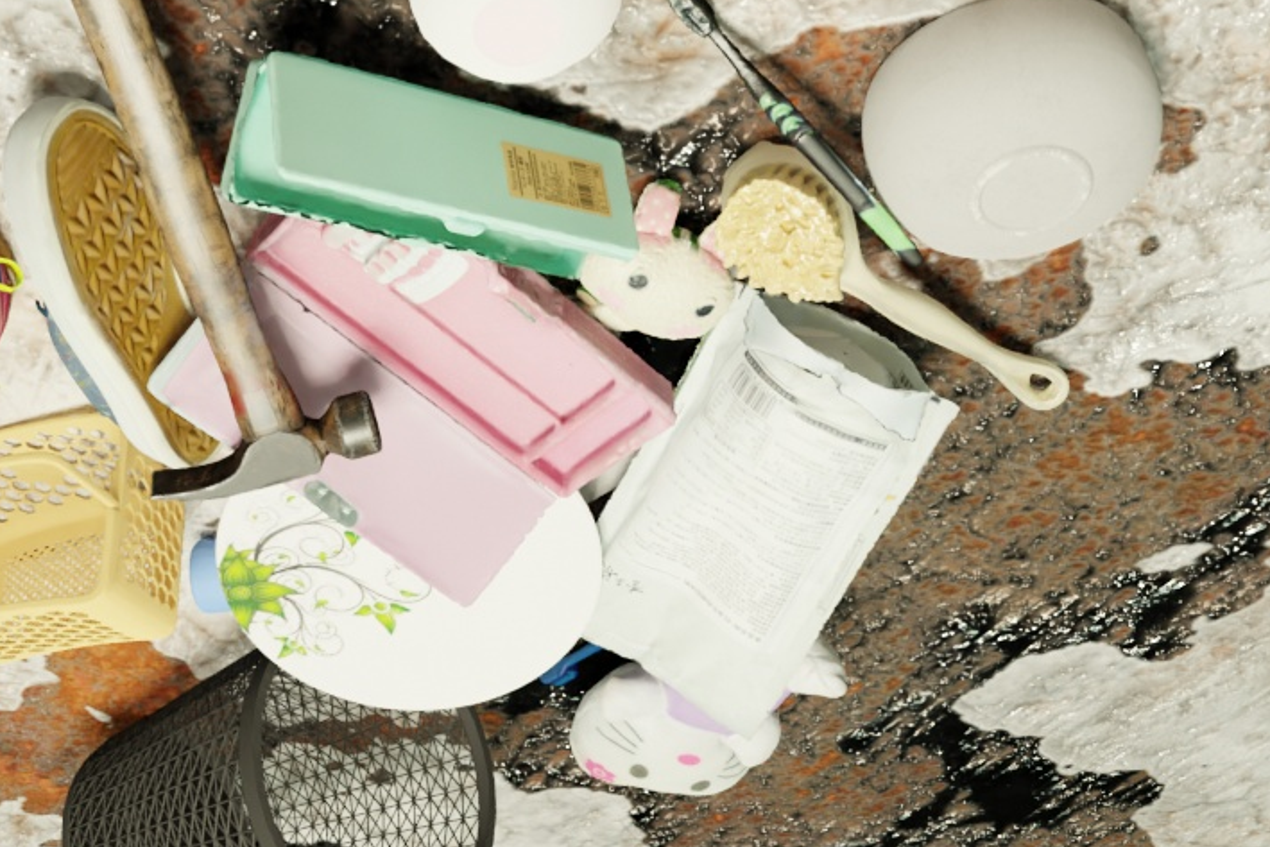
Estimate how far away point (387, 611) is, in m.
0.972
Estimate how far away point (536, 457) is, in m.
0.936
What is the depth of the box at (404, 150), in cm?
73.8
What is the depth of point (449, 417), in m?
0.840
